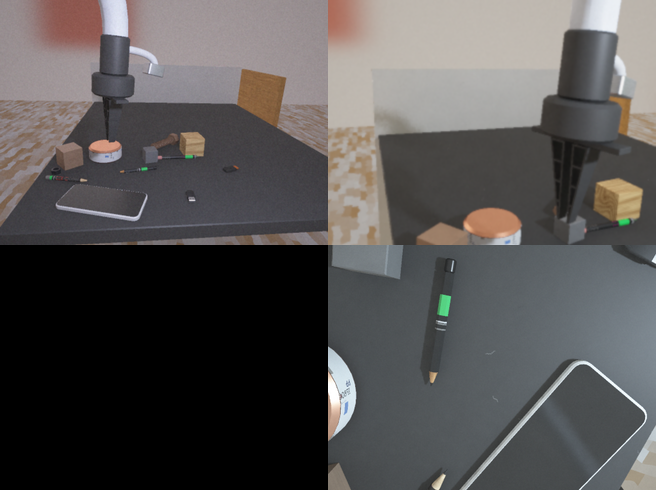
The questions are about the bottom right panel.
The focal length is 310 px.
Next: the phone at pixel [555, 446] or the cube at pixel [369, 252], which is closer to the camera?
Answer: cube
Next: the spot at [361, 437] or the USB stick at pixel [646, 248], which is closer to the camera?
Answer: USB stick at pixel [646, 248]
How far into the scene is the spot at [506, 287], counting from the camera in cm? A rough figure will do.
Answer: 22
How far would I have to move to get from the cube at pixel [369, 252] to the pencil at pixel [442, 317] in a straight line in cm? A rough figure will do.
Answer: 6
Need depth of the pencil at pixel [442, 317] from the camera. Give it in cm. A rough figure will do.
Answer: 22
Q: distance between the spot at [330, 318] and the phone at pixel [555, 446] in cm? A rough figure will do.
Answer: 20
